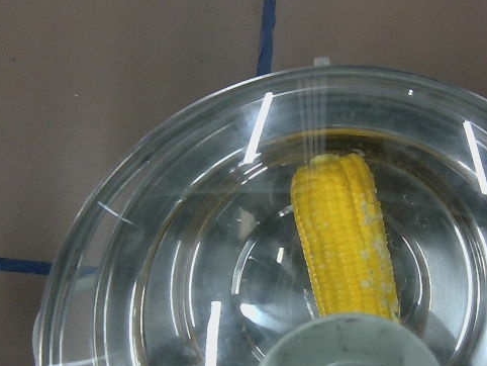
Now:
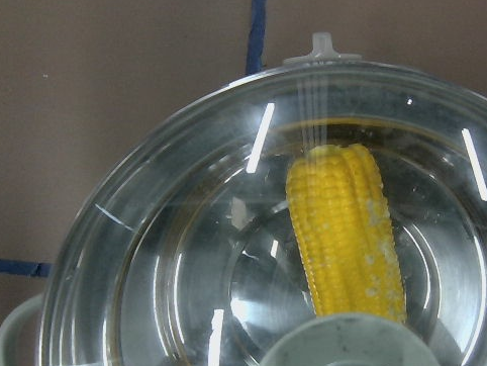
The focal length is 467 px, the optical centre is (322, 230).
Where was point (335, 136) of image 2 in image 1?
[333, 148]
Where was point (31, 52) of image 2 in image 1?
[64, 74]
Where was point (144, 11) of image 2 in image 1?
[166, 39]
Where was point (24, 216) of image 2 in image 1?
[52, 221]
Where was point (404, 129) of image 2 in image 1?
[397, 141]
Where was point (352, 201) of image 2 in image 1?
[348, 202]
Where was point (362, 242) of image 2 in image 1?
[357, 238]
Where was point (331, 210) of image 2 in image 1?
[331, 210]
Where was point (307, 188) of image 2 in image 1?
[309, 191]
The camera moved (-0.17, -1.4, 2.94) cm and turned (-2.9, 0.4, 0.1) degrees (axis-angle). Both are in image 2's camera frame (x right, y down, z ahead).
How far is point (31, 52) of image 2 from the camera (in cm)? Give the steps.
In image 1: (64, 74)
Lens distortion: small
Without the rotation = (64, 74) rotated by (2.9, -0.4, -0.1) degrees = (55, 47)
Parallax in x = 55 − 31 = 24 px
Pixels from centre = 55 − 322 = -267 px
Depth = (focal length × move right − pixels from centre × move ahead) / parallax = (467 × (-0.17) − (-267) × 2.94) / 24 = (-79.39 − (-784.98)) / 24 = 705.59 / 24 = 29.4 cm
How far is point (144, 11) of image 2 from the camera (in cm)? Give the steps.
In image 1: (166, 39)
Lens distortion: small
Without the rotation = (166, 39) rotated by (2.9, -0.4, -0.1) degrees = (158, 11)
Parallax in x = 158 − 144 = 14 px
Pixels from centre = 158 − 322 = -164 px
Depth = (focal length × move right − pixels from centre × move ahead) / parallax = (467 × (-0.17) − (-164) × 2.94) / 14 = (-79.39 − (-482.16)) / 14 = 402.77 / 14 = 28.8 cm
